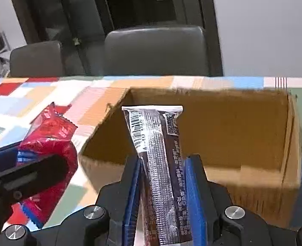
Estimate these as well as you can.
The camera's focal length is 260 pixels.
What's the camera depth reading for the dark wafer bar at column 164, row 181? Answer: Approx. 116 mm
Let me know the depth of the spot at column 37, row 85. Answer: Approx. 912 mm
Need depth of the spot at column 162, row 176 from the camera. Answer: Approx. 117 mm
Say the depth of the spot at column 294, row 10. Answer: Approx. 1087 mm
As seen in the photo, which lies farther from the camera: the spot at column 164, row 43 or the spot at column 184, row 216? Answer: The spot at column 164, row 43
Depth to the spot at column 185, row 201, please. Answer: Approx. 112 mm
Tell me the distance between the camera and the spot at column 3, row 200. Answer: Approx. 105 mm
